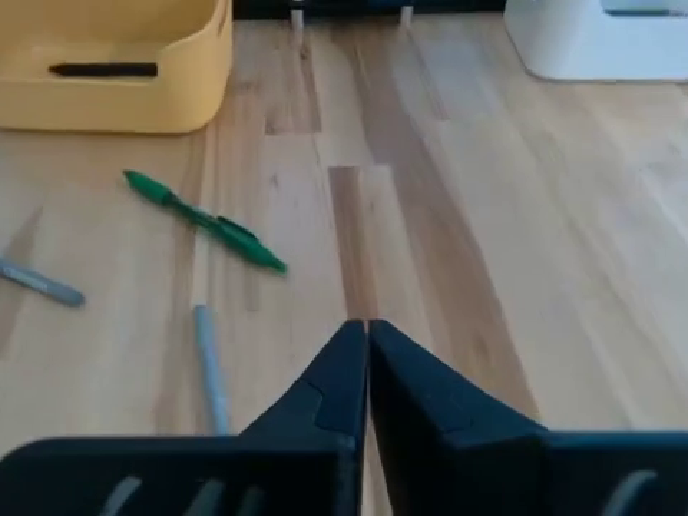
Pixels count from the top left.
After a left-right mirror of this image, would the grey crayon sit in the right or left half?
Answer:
right
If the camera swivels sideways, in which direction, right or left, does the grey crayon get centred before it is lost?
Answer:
left
